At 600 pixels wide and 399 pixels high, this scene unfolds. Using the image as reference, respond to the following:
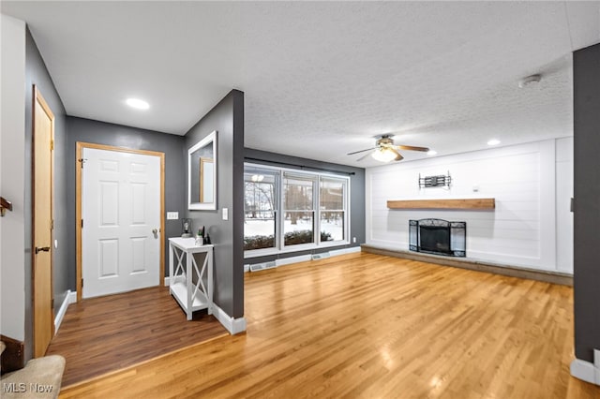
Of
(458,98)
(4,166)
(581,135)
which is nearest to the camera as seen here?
(4,166)

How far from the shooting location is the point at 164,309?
298 cm

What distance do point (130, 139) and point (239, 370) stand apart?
3.43 m

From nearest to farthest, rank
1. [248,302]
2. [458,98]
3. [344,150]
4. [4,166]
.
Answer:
[4,166] → [458,98] → [248,302] → [344,150]

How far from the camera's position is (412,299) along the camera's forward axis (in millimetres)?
3393

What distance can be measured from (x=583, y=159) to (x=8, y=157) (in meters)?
3.85

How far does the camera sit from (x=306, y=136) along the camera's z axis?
13.8 feet

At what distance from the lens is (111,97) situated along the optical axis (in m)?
2.67

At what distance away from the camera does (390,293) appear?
361 centimetres

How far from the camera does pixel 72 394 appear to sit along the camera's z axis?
165cm

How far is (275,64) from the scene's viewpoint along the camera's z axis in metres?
2.07

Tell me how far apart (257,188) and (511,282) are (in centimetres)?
486

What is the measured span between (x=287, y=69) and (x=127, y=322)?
9.92 feet

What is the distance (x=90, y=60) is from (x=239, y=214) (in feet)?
5.74

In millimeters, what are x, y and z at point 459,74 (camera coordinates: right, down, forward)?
(1423, -1115, 2221)

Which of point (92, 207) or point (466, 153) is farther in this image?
point (466, 153)

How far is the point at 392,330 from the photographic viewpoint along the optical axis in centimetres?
254

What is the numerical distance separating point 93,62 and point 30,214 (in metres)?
1.27

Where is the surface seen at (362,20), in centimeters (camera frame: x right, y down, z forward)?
(39, -112, 156)

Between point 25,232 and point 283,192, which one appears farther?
point 283,192

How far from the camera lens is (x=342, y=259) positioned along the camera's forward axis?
5980 mm

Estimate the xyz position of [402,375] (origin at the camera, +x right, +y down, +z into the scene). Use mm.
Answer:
(765, 1309, 1857)
